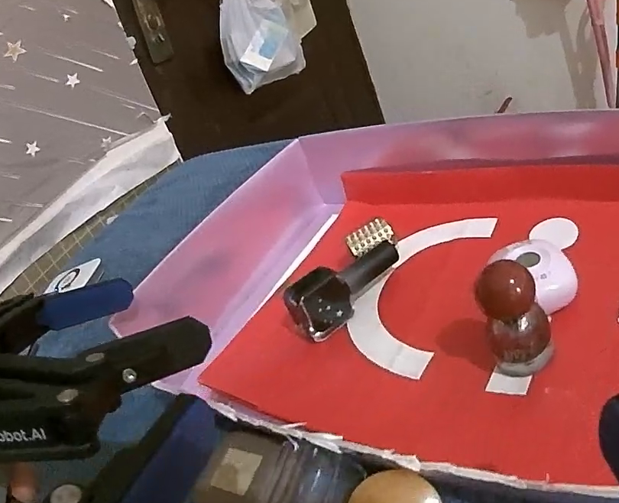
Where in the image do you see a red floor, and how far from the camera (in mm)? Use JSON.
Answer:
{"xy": [607, 242], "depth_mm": 237}

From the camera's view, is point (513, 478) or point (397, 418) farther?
point (397, 418)

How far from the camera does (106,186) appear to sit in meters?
0.81

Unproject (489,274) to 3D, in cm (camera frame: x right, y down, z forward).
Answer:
(7.7, 1.0, 19.0)

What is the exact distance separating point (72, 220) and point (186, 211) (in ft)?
1.11

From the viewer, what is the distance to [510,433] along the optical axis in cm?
17.8

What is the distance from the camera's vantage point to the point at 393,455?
15.6cm

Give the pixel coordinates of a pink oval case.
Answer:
(538,272)

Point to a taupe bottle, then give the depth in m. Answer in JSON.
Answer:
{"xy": [267, 486], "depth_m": 0.192}

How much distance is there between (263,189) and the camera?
0.37 m

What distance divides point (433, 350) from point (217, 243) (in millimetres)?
171

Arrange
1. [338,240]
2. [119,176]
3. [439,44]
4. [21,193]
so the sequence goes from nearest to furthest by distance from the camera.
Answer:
1. [338,240]
2. [21,193]
3. [119,176]
4. [439,44]

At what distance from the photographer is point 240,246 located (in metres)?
0.35

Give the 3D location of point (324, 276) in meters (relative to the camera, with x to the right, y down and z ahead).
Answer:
(0.009, 0.015, 0.276)

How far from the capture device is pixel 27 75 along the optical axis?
2.174 ft

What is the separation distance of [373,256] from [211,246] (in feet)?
0.38

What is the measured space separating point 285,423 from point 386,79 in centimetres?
148.8

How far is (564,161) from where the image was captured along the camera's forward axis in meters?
0.27

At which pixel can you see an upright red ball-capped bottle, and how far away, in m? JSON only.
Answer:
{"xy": [515, 322], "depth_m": 0.190}

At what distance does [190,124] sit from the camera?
1.01m

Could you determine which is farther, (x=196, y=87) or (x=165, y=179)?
(x=196, y=87)

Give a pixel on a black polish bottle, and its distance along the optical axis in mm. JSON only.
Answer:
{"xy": [339, 295], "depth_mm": 279}
